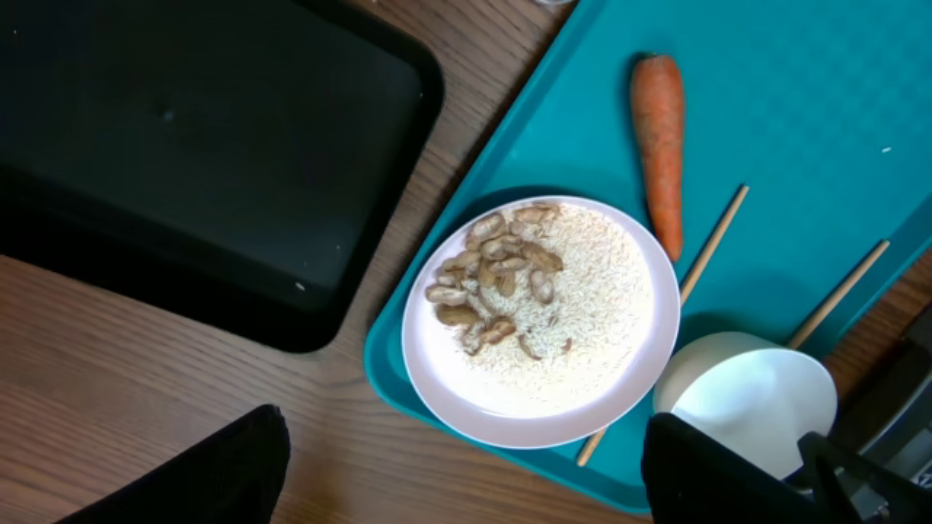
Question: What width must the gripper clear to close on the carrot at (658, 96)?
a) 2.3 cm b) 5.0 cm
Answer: a

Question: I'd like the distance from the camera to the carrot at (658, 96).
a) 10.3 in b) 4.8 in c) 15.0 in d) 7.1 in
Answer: a

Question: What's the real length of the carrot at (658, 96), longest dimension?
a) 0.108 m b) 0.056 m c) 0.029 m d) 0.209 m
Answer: a

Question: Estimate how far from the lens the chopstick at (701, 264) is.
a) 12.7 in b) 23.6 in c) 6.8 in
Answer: a

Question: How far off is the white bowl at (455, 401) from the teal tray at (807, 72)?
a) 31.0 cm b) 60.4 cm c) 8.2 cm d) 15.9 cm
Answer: a

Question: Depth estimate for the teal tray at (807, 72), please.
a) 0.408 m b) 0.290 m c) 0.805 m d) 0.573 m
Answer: b

